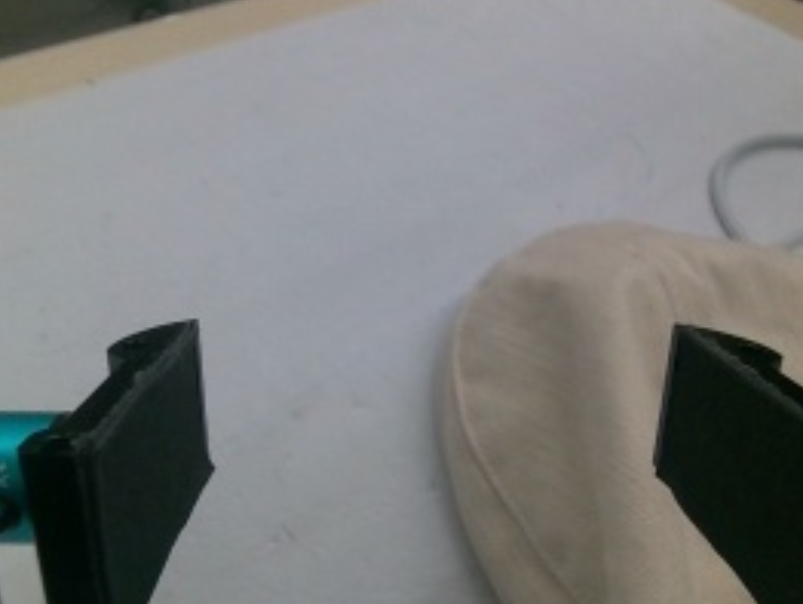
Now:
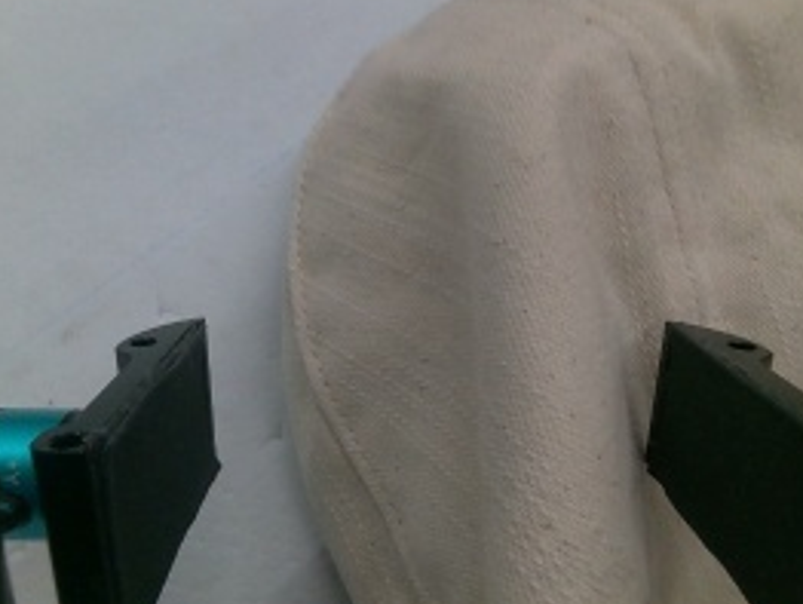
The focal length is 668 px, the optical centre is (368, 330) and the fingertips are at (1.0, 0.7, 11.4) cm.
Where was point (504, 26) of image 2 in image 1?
[589, 255]
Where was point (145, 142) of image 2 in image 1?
[339, 300]
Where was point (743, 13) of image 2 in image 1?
[717, 258]
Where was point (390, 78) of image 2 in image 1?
[522, 277]
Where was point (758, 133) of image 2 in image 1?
[731, 320]
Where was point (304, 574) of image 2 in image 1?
[455, 574]
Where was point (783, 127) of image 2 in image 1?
[744, 318]
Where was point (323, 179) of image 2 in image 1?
[477, 329]
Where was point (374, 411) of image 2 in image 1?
[513, 461]
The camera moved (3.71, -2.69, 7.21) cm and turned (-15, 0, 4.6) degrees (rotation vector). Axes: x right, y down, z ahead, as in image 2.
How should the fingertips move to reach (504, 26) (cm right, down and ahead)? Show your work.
In image 1: (589, 255)
Lens distortion: small
With the camera's turn undone = (589, 255) rotated by (15, 0, -4.6) degrees = (590, 49)
Parallax in x = 590 - 504 = 86 px
Pixels from centre = 590 - 368 = 222 px
Depth = (focal length * move right - pixels from centre * move ahead) / parallax = (668 * 3.71 - 222 * 7.21) / 86 = (2478.28 - 1600.62) / 86 = 877.66 / 86 = 10.2 cm
Right of the camera = (x - centre x) * depth / focal length = (504 - 368) * 10.2 / 668 = 2.1 cm
Down from the camera = (y - centre y) * depth / focal length = (26 - 330) * 10.2 / 668 = -4.6 cm
From the fingertips = (right, down, depth) - fingertips = (2.1, -4.6, 10.2) - (1.0, 0.7, 11.4) = (1.1, -5.3, -1.2) cm
Between the fingers? no
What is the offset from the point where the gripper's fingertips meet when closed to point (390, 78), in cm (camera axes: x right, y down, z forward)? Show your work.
In image 1: (522, 277)
Lens distortion: small
With the camera's turn undone = (522, 277) rotated by (15, 0, -4.6) degrees = (519, 80)
Parallax in x = 519 - 390 = 129 px
Pixels from centre = 519 - 368 = 151 px
Depth = (focal length * move right - pixels from centre * move ahead) / parallax = (668 * 3.71 - 151 * 7.21) / 129 = (2478.28 - 1088.71) / 129 = 1389.57 / 129 = 10.8 cm
Right of the camera = (x - centre x) * depth / focal length = (390 - 368) * 10.8 / 668 = 0.4 cm
Down from the camera = (y - centre y) * depth / focal length = (78 - 330) * 10.8 / 668 = -4.1 cm
From the fingertips = (right, down, depth) - fingertips = (0.4, -4.1, 10.8) - (1.0, 0.7, 11.4) = (-0.6, -4.8, -0.6) cm
Between the fingers? no
